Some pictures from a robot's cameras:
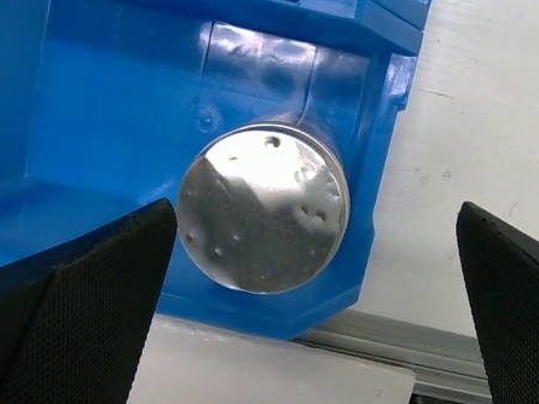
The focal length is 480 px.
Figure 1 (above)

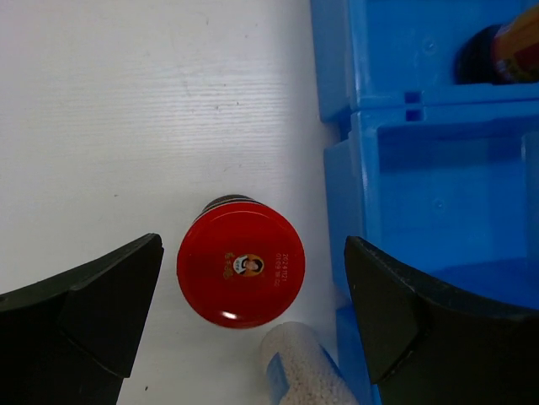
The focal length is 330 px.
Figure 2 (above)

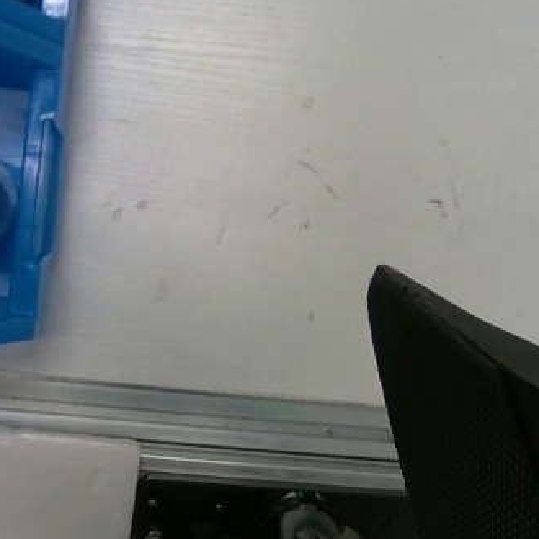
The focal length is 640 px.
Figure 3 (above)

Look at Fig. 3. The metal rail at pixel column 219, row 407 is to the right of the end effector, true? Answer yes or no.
yes
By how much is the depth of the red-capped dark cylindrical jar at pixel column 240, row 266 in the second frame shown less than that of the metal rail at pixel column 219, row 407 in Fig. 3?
21.7 cm
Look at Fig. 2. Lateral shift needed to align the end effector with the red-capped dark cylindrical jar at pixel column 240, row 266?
0.6 cm to the left
